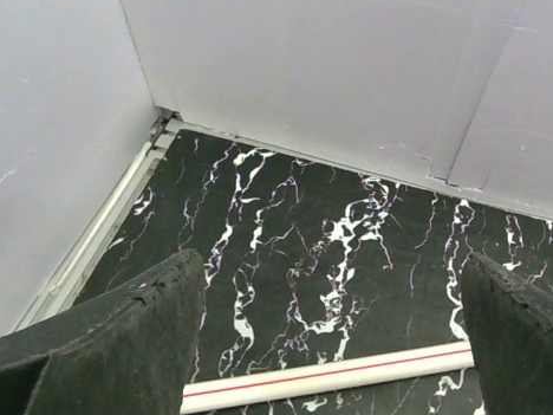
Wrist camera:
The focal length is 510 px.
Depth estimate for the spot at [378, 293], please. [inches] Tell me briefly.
It's about 21.1 in away.
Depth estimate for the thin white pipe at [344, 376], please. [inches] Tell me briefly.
It's about 18.6 in away.
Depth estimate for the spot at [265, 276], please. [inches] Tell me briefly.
It's about 21.9 in away.
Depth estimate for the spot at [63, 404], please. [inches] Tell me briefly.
It's about 3.1 in away.
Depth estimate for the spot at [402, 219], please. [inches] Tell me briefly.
It's about 23.2 in away.
